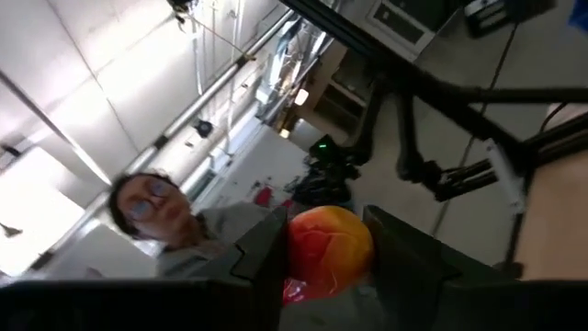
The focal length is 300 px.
Q: Compute the depth difference, the spot at <137, 71> minus the orange-red fruit at <328, 248>. (in m) No need to be exact. Leave out the unit.
A: 3.0
Q: Which is closest to the camera between the spot at <152, 75> and the spot at <390, 25>?
A: spot at <152, 75>
Q: Let me know whether the spot at <385, 271> is farther from the camera than 0.03 meters.
A: Yes
Q: What is the distance between the camera and the spot at <130, 54>? (in m) No need to be exact. Leave out the unit.
A: 2.9
Q: Which sits closer to the camera, the spot at <220, 256> or the spot at <221, 185>, in this frame?
A: spot at <220, 256>
Q: What's the distance between the orange-red fruit at <328, 248> and the spot at <221, 185>? (in m) No need to be exact. Leave out the unit.
A: 5.0
